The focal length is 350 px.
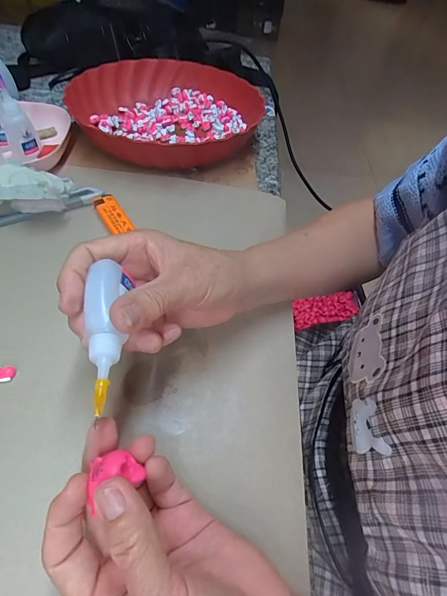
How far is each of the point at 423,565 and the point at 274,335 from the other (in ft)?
0.575

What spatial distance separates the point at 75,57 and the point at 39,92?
8.9cm

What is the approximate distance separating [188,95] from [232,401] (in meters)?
0.467

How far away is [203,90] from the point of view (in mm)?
526

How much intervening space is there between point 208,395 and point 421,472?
144 mm

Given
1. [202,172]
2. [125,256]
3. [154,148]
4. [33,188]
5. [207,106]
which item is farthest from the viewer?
[207,106]

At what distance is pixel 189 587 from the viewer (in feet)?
0.485

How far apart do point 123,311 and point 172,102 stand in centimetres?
44.4

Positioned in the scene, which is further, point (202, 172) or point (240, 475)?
point (202, 172)

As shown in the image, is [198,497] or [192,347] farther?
[192,347]

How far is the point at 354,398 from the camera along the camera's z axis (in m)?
0.229

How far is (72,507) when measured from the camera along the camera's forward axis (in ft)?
0.536

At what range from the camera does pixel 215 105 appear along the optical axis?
52.0 centimetres

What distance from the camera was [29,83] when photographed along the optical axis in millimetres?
559

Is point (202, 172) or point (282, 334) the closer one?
point (282, 334)

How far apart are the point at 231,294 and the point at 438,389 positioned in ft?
0.425

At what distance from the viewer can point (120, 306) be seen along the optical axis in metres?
0.184

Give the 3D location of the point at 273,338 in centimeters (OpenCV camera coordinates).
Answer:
(4.3, 3.5, 30.0)

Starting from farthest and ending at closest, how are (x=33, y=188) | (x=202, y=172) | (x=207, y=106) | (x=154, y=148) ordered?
(x=207, y=106), (x=202, y=172), (x=154, y=148), (x=33, y=188)

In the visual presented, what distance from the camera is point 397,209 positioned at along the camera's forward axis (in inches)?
12.20

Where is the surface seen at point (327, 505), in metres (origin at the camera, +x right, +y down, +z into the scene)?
(0.082, 0.165, 0.275)

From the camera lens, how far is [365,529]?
0.195m

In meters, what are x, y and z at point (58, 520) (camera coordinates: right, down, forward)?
(-0.078, 0.105, 0.163)
